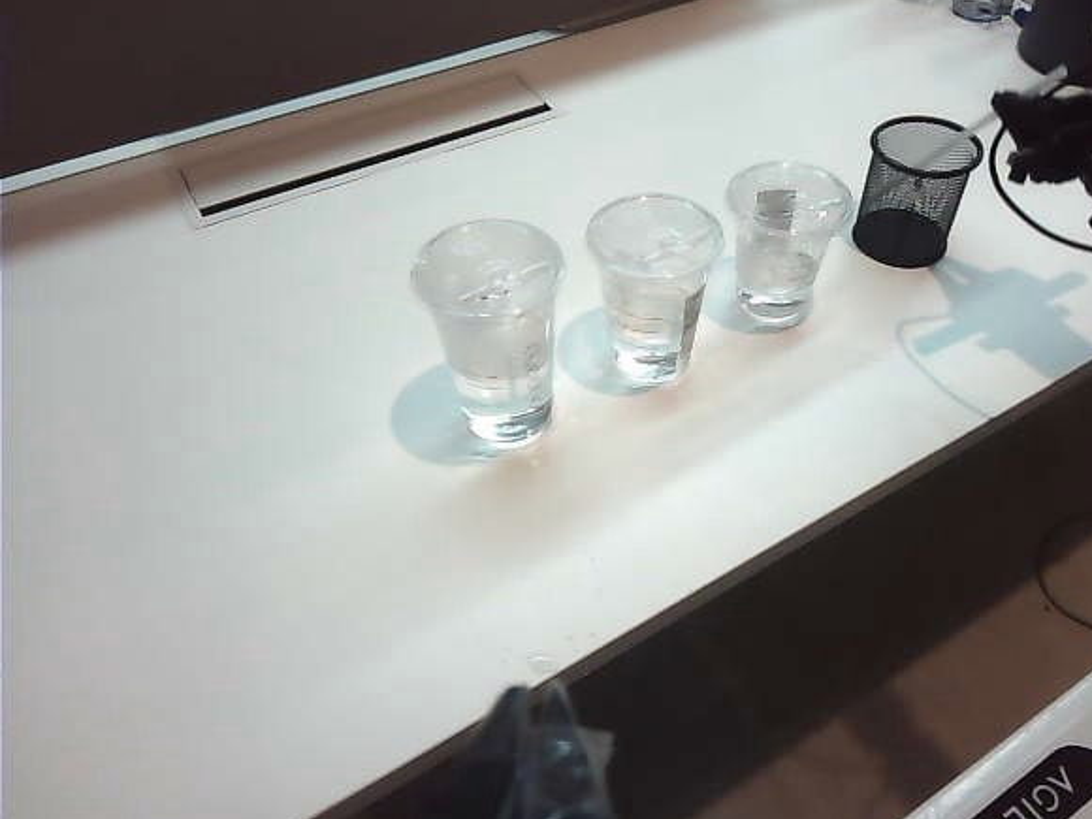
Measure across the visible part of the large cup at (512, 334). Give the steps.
True size ≈ 15.7 cm
Edge pixels: (468, 222), (547, 422)
Size in pixels = sqrt((547 - 468)^2 + (422 - 222)^2) = 215 px
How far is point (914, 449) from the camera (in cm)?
62.7
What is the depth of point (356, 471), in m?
0.610
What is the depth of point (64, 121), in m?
0.813
